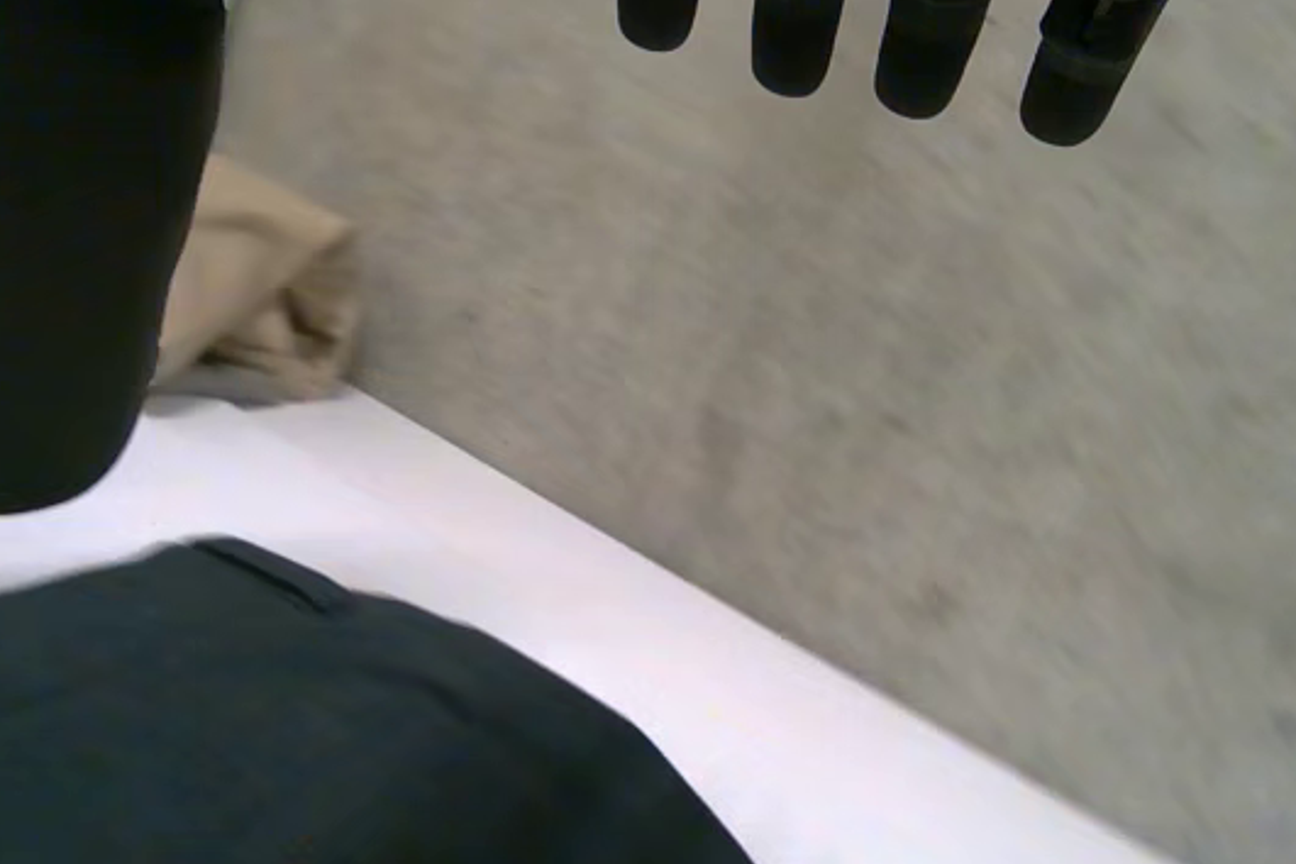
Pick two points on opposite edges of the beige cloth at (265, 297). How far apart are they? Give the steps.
Actual size ≈ 14.6 cm
Edges: (247, 386), (289, 190)
Apparent size = sqrt((289 - 247)^2 + (386 - 190)^2) = 200 px
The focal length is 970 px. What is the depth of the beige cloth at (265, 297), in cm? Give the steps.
Distance from the camera = focal length * actual size / apparent size = 970 * 14.6 / 200 = 70.8 cm
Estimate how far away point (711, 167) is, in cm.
68.9
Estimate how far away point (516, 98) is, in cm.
76.0
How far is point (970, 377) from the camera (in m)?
0.62
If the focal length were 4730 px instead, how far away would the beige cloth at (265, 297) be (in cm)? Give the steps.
Distance from the camera = focal length * actual size / apparent size = 4730 * 14.6 / 200 = 345.3 cm
